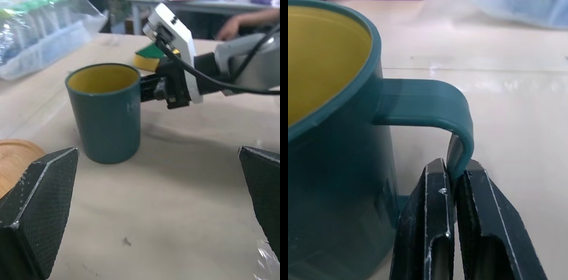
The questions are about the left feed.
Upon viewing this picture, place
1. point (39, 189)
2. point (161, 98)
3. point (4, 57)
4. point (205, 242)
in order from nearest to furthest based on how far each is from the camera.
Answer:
1. point (39, 189)
2. point (205, 242)
3. point (161, 98)
4. point (4, 57)

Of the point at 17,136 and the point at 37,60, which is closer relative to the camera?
the point at 17,136

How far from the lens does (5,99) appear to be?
39.2 cm

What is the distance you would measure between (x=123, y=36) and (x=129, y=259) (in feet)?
1.958

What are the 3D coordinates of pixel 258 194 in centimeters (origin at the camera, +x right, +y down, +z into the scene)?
(4.3, 2.0, 8.3)

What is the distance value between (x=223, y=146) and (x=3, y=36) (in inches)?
16.11

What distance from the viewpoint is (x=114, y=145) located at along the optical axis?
253 mm

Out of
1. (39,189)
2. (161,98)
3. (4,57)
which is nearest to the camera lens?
(39,189)

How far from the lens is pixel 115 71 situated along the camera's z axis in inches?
10.20

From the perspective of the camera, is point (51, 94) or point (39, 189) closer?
point (39, 189)

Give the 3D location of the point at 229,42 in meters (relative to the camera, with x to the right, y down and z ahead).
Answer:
(0.096, -0.105, 0.246)

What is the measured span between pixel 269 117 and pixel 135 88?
0.221 m

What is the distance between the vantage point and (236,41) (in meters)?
0.242

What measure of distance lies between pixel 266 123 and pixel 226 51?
0.453 feet

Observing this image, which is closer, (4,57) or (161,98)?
(161,98)

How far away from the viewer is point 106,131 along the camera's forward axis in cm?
24.0

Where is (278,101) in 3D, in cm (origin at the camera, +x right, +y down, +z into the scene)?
(22.3, -6.2, 36.6)

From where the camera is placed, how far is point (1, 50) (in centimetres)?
39.4

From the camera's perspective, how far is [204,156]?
10.64 inches

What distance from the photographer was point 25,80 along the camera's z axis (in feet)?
1.467

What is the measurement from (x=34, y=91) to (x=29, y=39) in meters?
0.110

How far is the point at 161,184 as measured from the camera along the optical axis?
242 millimetres

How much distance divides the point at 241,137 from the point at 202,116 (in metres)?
0.064
